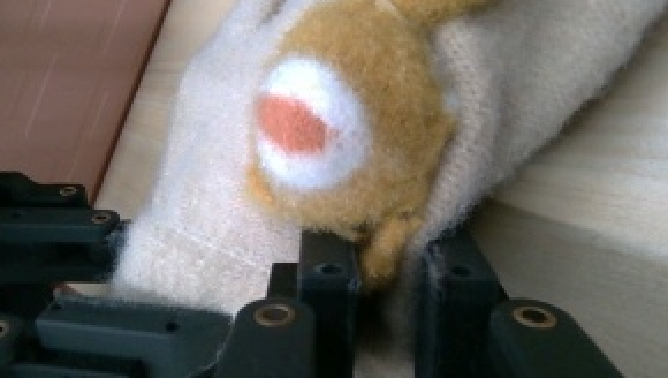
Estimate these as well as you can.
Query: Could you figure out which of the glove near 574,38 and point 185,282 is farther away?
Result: point 185,282
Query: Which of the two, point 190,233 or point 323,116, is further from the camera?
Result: point 190,233
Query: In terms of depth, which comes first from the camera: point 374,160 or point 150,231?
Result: point 374,160
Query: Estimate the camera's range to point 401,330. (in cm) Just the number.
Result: 8.9
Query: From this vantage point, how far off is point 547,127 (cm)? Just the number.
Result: 8.6
